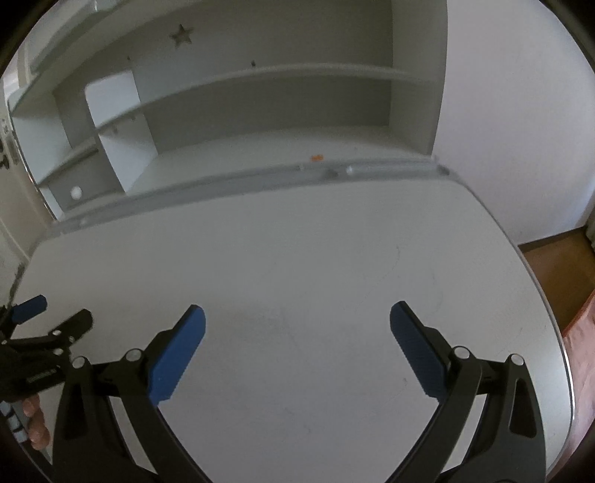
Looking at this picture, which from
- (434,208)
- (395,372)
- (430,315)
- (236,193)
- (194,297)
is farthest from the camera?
(236,193)

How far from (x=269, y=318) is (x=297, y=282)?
3.5 cm

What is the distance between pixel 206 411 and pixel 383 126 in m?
0.480

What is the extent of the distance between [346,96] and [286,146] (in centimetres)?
16.4

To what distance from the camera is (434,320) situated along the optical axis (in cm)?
13.6

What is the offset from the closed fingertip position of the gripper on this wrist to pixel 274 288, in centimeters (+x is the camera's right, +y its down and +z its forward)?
(-1.8, -0.5, 3.6)

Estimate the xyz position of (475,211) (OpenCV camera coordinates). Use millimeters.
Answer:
(208, -39, 208)

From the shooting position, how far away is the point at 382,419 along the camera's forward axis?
0.098 meters

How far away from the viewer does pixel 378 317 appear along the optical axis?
144 millimetres

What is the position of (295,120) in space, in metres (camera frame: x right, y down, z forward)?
(-0.004, -0.228, 0.379)

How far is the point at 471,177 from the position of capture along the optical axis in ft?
1.719

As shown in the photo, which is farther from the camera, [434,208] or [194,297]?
[434,208]

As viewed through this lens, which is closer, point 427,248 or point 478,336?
point 478,336

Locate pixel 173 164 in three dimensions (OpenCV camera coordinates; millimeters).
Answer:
(-208, -134, 326)

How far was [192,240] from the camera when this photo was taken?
0.204 meters

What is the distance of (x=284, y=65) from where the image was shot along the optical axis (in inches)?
11.64

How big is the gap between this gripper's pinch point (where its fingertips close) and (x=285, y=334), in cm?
2.7

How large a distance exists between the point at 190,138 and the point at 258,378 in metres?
0.422

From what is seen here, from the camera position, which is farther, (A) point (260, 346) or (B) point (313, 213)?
(B) point (313, 213)

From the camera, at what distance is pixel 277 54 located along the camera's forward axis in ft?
0.920

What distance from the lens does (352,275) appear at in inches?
6.63

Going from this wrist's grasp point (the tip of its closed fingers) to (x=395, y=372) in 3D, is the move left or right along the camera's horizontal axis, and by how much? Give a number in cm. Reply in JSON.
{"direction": "right", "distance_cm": 6.0}

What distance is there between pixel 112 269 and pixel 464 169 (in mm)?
785

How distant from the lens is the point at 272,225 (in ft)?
0.687

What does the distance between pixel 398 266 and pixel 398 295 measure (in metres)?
0.027

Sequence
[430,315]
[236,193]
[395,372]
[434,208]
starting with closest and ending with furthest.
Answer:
[395,372] < [430,315] < [434,208] < [236,193]

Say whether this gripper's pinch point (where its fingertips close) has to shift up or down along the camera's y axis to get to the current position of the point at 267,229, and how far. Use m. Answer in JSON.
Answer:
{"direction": "up", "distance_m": 0.050}
